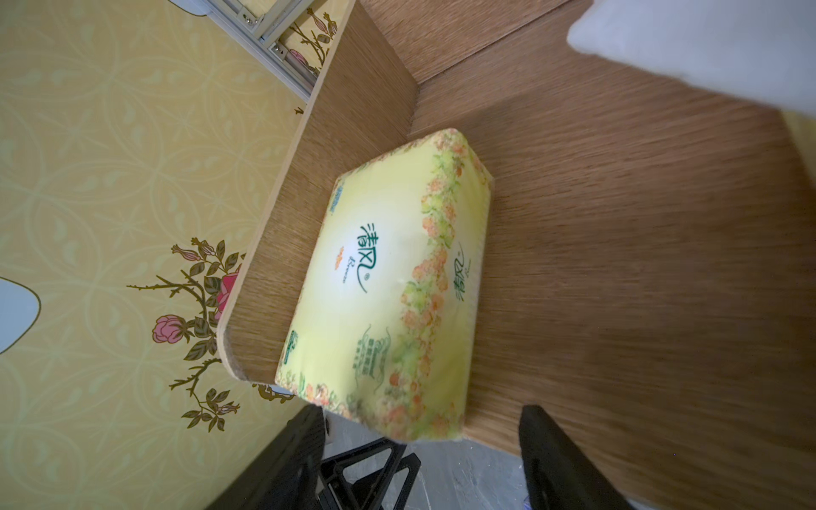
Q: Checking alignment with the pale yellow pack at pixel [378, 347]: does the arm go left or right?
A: left
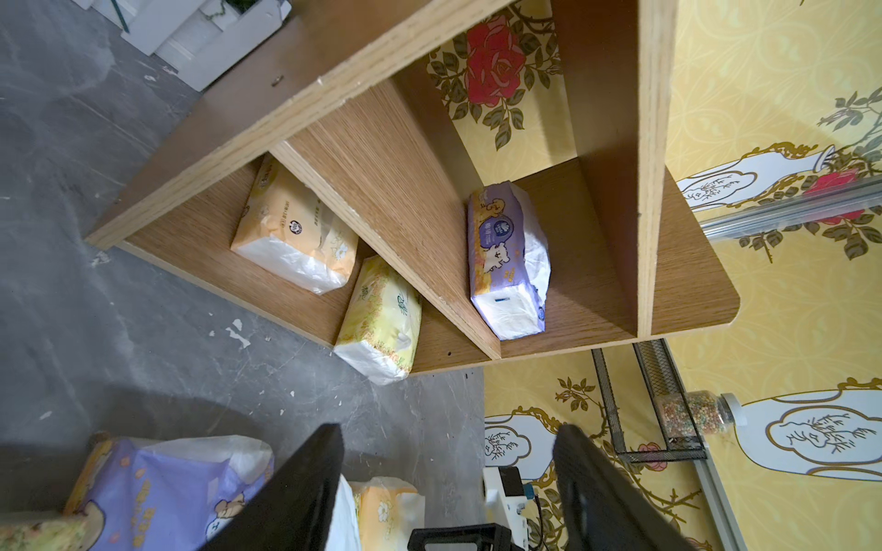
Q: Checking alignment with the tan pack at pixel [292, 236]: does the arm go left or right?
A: left
